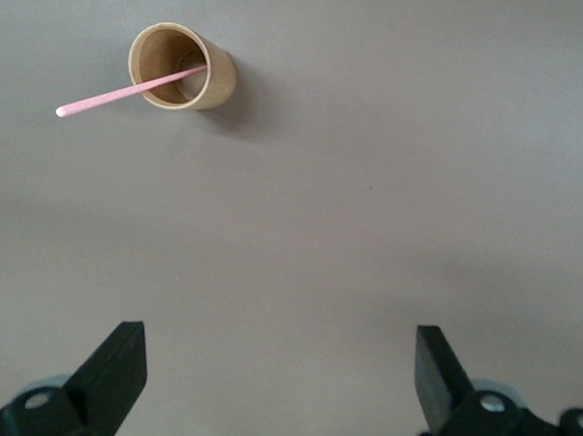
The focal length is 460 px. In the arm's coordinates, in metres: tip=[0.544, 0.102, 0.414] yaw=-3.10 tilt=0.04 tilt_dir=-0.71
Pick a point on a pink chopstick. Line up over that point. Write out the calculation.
Pink chopstick: at (128, 93)
Where the gripper would land: (312, 184)
Offset right in the picture: about -0.167 m
Offset up in the picture: about 0.106 m
Picture right, in the arm's axes = (cos(yaw), sin(yaw)) = (cos(-3.10), sin(-3.10)) = (-0.999, -0.042)
Picture up, in the arm's axes = (-sin(yaw), cos(yaw)) = (0.042, -0.999)
Move = offset right * picture right + offset up * picture up = -0.167 * (-0.999, -0.042) + 0.106 * (0.042, -0.999) = (0.171, -0.099) m
Target = tip + move = (0.544, 0.102) + (0.171, -0.099) = (0.715, 0.003) m
Distance to move = sqrt(0.171^2 + (-0.099)^2) = 0.198 m
Lined up to begin with (within 0.02 m)? 0.198 >= 0.02, so no
